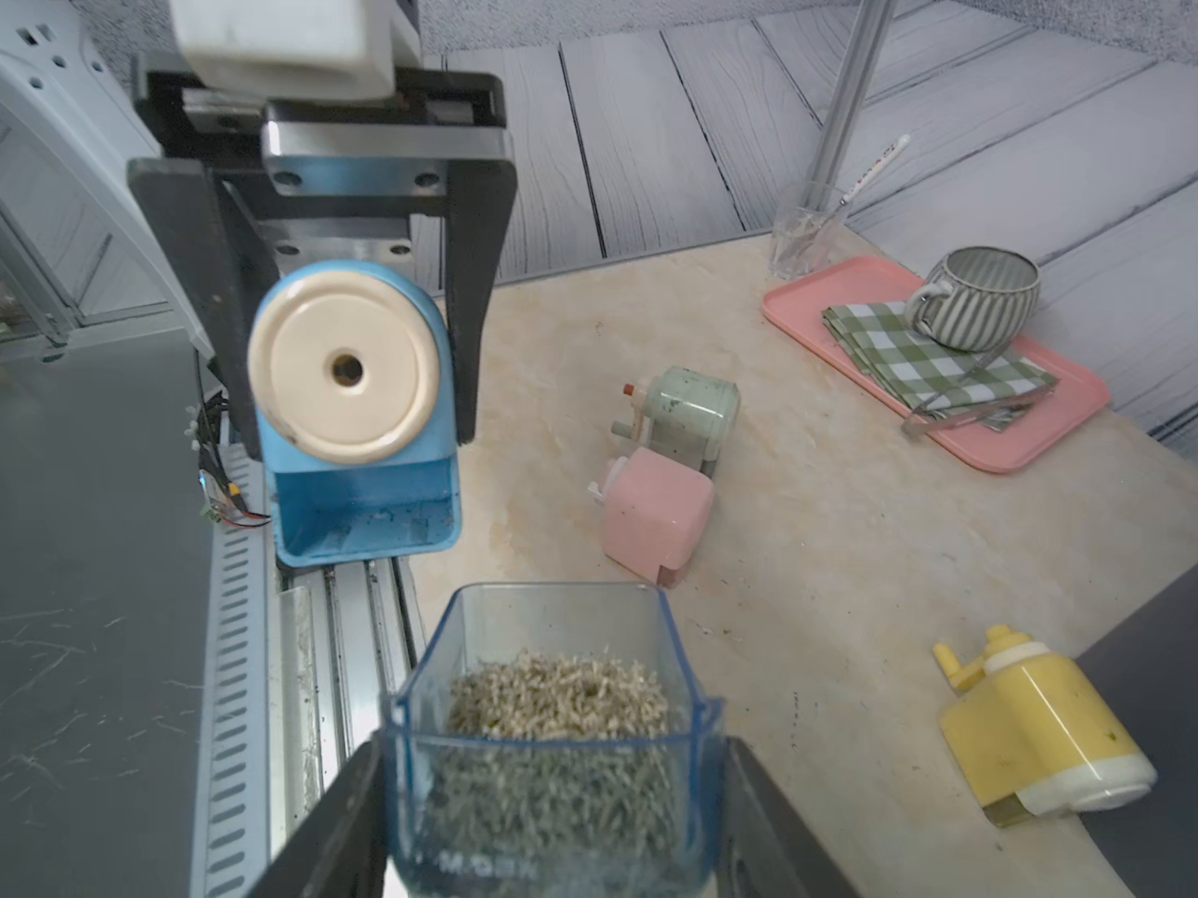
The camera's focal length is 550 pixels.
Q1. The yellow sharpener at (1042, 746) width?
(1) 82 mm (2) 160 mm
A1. (1)

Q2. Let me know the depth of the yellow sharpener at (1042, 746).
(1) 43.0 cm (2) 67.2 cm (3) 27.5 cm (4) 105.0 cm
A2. (3)

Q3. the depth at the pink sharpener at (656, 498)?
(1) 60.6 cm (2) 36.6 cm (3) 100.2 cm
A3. (2)

